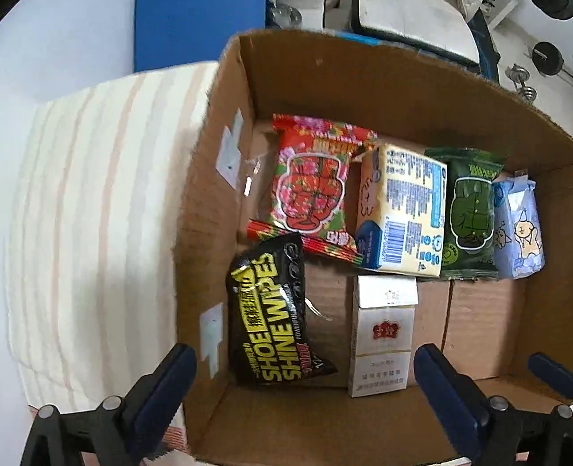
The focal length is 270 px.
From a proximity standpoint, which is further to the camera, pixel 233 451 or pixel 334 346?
pixel 334 346

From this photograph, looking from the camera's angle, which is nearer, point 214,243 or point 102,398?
point 214,243

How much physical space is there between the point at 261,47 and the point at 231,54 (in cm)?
2.3

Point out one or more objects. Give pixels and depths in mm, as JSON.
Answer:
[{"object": "cream striped cloth", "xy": [94, 213], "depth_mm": 231}, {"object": "light blue pack", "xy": [519, 231], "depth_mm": 190}, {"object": "open cardboard box", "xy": [390, 80], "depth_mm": 161}, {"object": "yellow tissue pack", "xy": [403, 213], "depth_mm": 179}, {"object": "black shoe-shine wipes pack", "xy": [271, 315], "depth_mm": 182}, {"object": "white carton", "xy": [384, 333], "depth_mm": 200}]

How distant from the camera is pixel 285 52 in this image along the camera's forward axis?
15.0 cm

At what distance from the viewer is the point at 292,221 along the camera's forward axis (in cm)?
19.1

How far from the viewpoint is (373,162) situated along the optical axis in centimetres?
18.7

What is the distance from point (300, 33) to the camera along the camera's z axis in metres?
0.133

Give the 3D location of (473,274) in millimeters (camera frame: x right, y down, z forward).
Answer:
(160, 32, 191)

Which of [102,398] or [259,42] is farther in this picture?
[102,398]

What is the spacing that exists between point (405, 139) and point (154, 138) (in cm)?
24.0

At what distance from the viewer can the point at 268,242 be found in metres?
0.190

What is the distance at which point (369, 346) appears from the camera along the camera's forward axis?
0.198 meters

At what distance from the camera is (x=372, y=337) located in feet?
0.653

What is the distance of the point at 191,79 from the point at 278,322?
0.254m

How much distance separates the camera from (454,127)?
0.615 ft

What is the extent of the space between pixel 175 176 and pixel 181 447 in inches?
11.06

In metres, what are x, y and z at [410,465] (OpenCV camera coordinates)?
(0.069, 0.128, 0.097)
